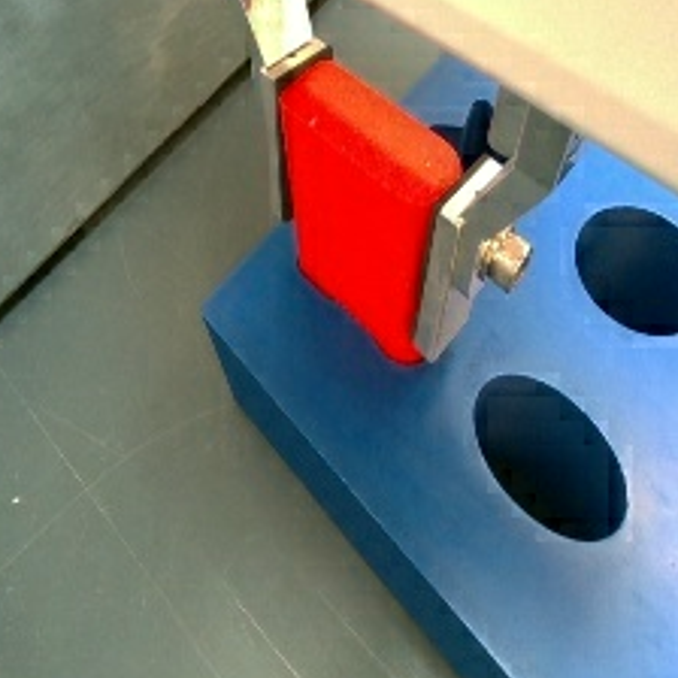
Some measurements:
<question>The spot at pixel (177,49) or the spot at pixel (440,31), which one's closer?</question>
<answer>the spot at pixel (440,31)</answer>
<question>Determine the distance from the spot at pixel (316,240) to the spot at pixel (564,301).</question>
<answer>3.3 inches</answer>
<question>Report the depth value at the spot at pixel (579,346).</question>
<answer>5.9 inches</answer>
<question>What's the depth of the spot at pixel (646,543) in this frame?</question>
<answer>4.8 inches</answer>
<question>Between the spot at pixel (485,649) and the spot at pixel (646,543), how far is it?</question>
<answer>1.9 inches</answer>
